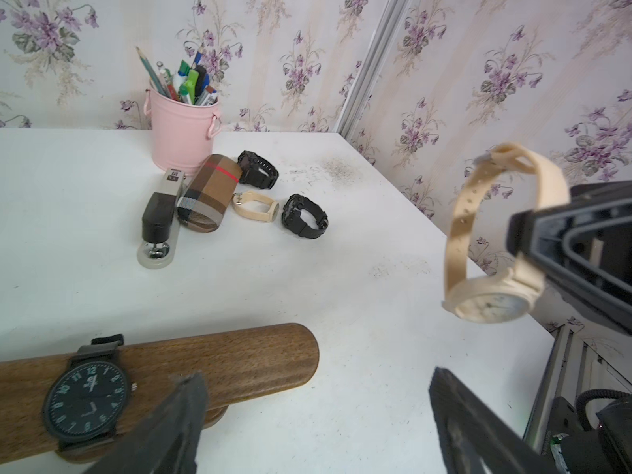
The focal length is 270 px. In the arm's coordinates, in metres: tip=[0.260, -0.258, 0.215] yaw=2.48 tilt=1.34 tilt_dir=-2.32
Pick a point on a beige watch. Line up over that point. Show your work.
Beige watch: pixel (495, 298)
Going straight down, the gripper lands: below the picture
Error right in the picture ≈ 0.065 m
Error up in the picture ≈ 0.028 m
Picture right, in the arm's axes = (cos(yaw), sin(yaw)) = (cos(2.48), sin(2.48)) = (-0.789, 0.614)
Picture up, in the arm's axes = (-sin(yaw), cos(yaw)) = (-0.614, -0.789)
Move = error right * picture right + error up * picture up = 0.065 * (-0.789, 0.614) + 0.028 * (-0.614, -0.789) = (-0.068, 0.018) m
Goal = tip + move = (0.260, -0.258) + (-0.068, 0.018) = (0.192, -0.240) m
Length of the move = sqrt((-0.068)^2 + 0.018^2) = 0.070 m
Lined up before moving (within 0.02 m)? 0.070 >= 0.02, so no
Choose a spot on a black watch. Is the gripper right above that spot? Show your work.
Black watch: pixel (258, 172)
Going straight down, the gripper lands: below the picture
Error right in the picture ≈ -0.058 m
Error up in the picture ≈ 0.374 m
Picture right, in the arm's axes = (cos(yaw), sin(yaw)) = (cos(2.48), sin(2.48)) = (-0.789, 0.614)
Picture up, in the arm's axes = (-sin(yaw), cos(yaw)) = (-0.614, -0.789)
Move = error right * picture right + error up * picture up = -0.058 * (-0.789, 0.614) + 0.374 * (-0.614, -0.789) = (-0.184, -0.331) m
Goal = tip + move = (0.260, -0.258) + (-0.184, -0.331) = (0.076, -0.589) m
Length of the move = sqrt((-0.184)^2 + (-0.331)^2) = 0.379 m
Lined up (within 0.02 m)? 0.379 >= 0.02, so no
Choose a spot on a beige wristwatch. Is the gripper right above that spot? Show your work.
Beige wristwatch: pixel (242, 198)
Going straight down, the gripper lands: below the picture
Error right in the picture ≈ -0.071 m
Error up in the picture ≈ 0.332 m
Picture right, in the arm's axes = (cos(yaw), sin(yaw)) = (cos(2.48), sin(2.48)) = (-0.789, 0.614)
Picture up, in the arm's axes = (-sin(yaw), cos(yaw)) = (-0.614, -0.789)
Move = error right * picture right + error up * picture up = -0.071 * (-0.789, 0.614) + 0.332 * (-0.614, -0.789) = (-0.148, -0.306) m
Goal = tip + move = (0.260, -0.258) + (-0.148, -0.306) = (0.112, -0.564) m
Length of the move = sqrt((-0.148)^2 + (-0.306)^2) = 0.340 m
Lined up (within 0.02 m)? 0.340 >= 0.02, so no
